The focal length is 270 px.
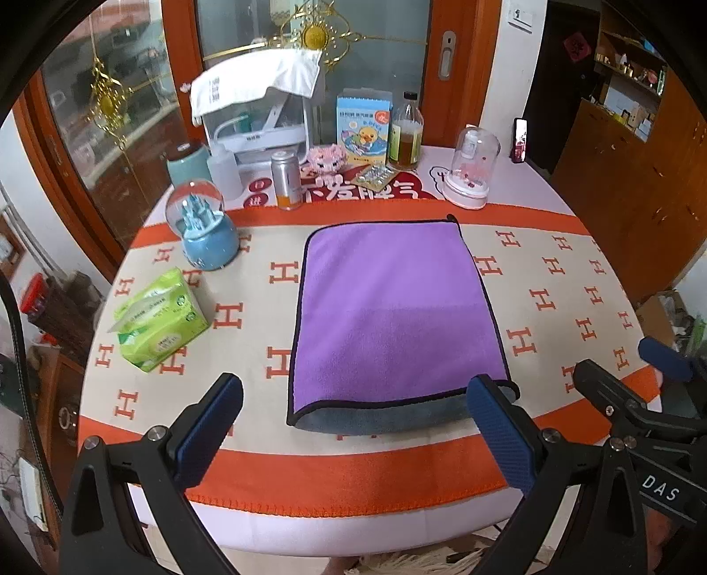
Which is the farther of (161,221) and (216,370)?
(161,221)

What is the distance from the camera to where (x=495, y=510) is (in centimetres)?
22.5

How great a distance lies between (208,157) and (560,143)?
122.92 inches

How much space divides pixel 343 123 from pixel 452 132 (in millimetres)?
381

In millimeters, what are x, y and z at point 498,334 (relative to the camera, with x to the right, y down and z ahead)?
(216, 51, 358)

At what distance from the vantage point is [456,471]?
0.855ft

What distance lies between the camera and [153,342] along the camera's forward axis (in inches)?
11.50

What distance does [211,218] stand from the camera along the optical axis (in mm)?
377

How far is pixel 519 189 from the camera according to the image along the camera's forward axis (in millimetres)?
603

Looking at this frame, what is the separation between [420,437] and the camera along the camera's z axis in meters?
0.288

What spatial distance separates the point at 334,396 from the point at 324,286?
0.532 ft

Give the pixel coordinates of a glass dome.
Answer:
(471, 170)

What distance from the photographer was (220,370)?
1.080ft

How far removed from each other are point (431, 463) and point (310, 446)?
0.470 ft

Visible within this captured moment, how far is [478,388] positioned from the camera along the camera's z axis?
9.9 centimetres

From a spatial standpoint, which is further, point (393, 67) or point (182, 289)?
point (393, 67)

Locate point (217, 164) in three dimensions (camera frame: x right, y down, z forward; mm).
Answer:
(-278, -279, 464)

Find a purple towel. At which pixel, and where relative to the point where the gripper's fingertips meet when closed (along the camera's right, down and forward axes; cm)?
(393, 305), offset (6.0, -2.6, 25.3)

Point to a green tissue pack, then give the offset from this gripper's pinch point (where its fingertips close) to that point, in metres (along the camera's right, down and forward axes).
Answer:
(157, 321), offset (-0.261, -0.006, 0.168)

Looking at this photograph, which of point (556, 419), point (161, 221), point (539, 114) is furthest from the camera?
point (539, 114)
